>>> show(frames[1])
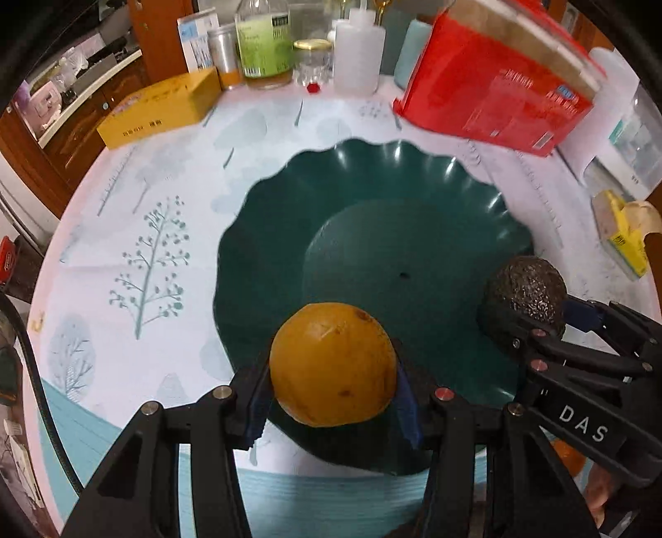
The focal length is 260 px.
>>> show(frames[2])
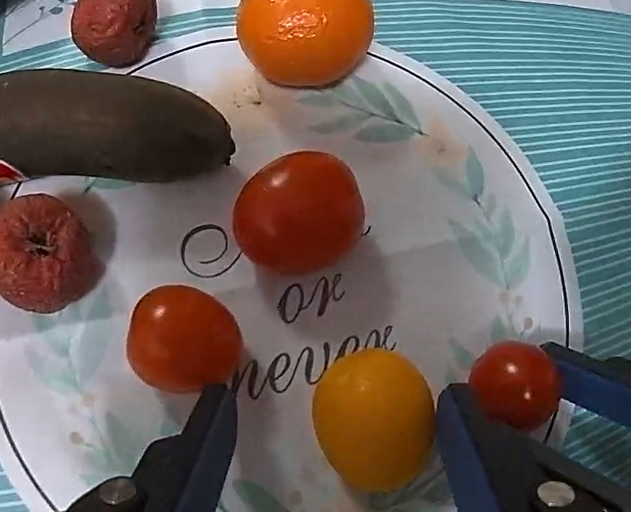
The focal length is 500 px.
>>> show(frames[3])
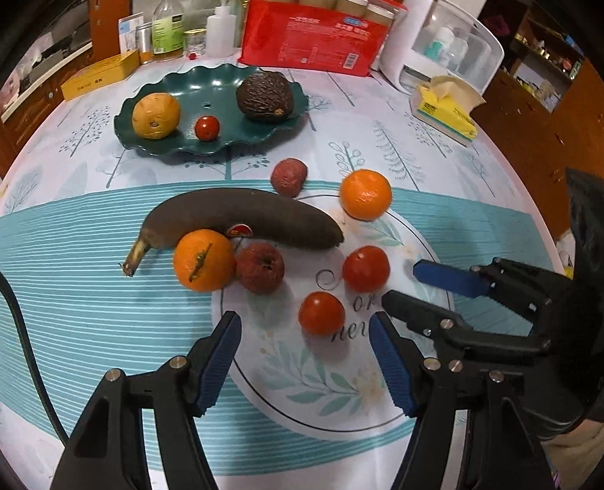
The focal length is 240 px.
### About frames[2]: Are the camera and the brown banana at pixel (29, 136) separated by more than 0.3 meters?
nope

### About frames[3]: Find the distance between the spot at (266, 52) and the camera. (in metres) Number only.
0.327

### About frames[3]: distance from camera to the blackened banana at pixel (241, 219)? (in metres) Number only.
0.151

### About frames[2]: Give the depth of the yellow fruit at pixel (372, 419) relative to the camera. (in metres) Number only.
0.112

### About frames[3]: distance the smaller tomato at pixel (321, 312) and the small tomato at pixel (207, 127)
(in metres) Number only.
0.194

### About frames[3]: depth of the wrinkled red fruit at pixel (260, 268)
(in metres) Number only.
0.137

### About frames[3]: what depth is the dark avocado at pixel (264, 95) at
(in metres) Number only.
0.202

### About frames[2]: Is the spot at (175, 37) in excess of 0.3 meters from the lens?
nope

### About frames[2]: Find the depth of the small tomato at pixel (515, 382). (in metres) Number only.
0.126

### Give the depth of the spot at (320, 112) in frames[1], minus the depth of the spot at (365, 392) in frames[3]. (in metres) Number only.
0.114

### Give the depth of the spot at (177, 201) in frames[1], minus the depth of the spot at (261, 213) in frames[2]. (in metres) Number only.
0.066

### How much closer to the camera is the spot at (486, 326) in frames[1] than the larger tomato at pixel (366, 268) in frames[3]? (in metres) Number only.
0.026

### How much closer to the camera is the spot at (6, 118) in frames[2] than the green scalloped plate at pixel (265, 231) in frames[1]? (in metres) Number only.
0.043

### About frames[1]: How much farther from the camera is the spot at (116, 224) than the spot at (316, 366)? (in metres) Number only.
0.100

